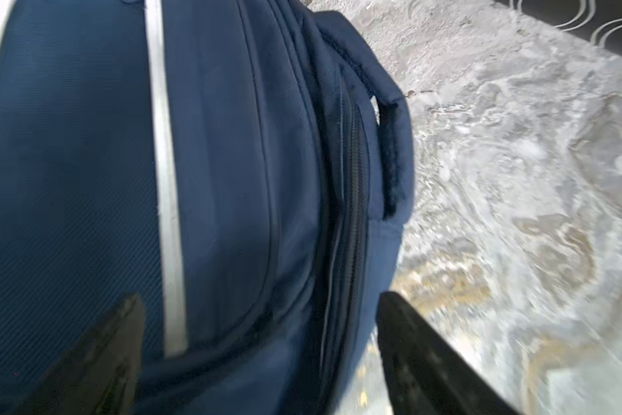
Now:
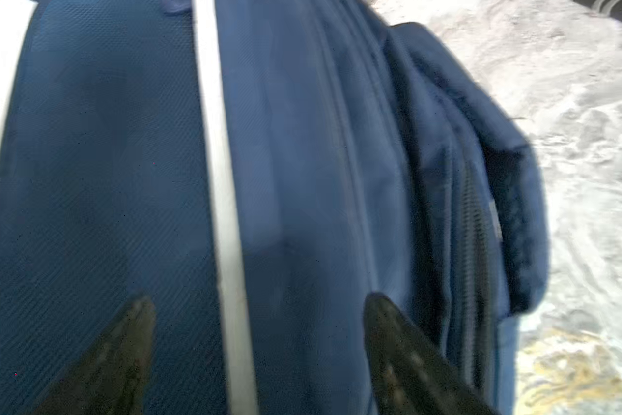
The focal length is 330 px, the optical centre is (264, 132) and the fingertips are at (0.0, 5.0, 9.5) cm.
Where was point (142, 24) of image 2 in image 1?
[103, 11]
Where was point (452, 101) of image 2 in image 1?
[352, 67]
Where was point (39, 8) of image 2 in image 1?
[18, 2]
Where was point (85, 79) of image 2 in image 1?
[55, 58]
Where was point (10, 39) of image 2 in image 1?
out of view
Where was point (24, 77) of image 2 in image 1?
[5, 57]
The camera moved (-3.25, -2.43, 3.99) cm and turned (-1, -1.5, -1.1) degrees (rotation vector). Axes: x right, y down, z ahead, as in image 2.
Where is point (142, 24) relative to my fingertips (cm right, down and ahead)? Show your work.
Same point in image 1: (103, 11)
Lens distortion: small
Without the rotation = (103, 11) rotated by (1, 1.5, 1.1) degrees = (115, 3)
Parallax in x = 115 - 142 = -27 px
Pixels from centre = 115 - 264 = -149 px
Depth = (focal length * move right - pixels from centre * move ahead) / parallax = (330 * (-3.25) - (-149) * 3.99) / (-27) = (-1072.5 - (-594.51)) / (-27) = -477.99 / (-27) = 17.7 cm
Right of the camera ≈ -6.5 cm
Down from the camera ≈ -5.4 cm
Offset = (right, down, depth) - fingertips = (-6.5, -5.4, 17.7) - (0.0, 5.0, 9.5) = (-6.5, -10.4, 8.2) cm
Is that point where the fingertips would close? no
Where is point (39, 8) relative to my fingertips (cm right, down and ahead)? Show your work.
Same point in image 1: (18, 2)
Lens distortion: small, but non-square pixels can throw off triangulation
Depth by eye ≈ 18.0 cm
Right of the camera ≈ -12.3 cm
Down from the camera ≈ -6.4 cm
Offset = (right, down, depth) - fingertips = (-12.3, -6.4, 18.0) - (0.0, 5.0, 9.5) = (-12.3, -11.4, 8.5) cm
Is that point where the fingertips would close? no
